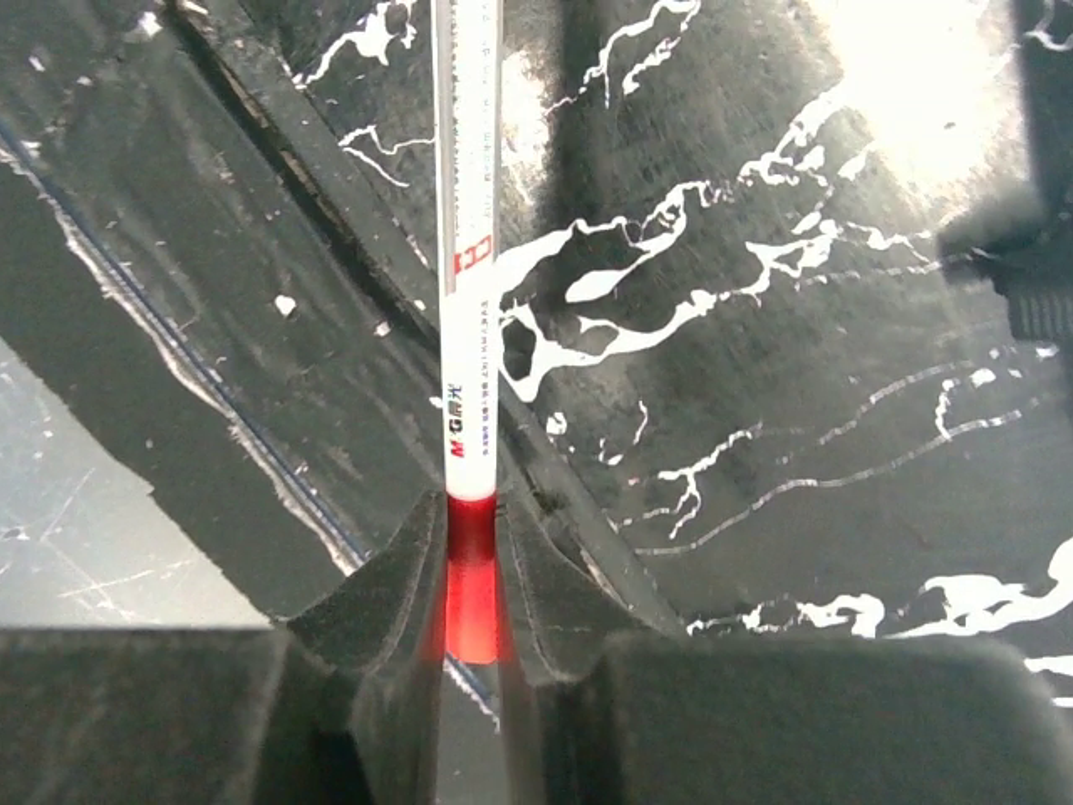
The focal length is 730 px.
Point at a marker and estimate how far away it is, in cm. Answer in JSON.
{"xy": [471, 250], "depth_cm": 12.0}
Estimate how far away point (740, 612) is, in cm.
22.6
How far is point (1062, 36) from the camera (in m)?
0.139
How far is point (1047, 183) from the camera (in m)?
0.152
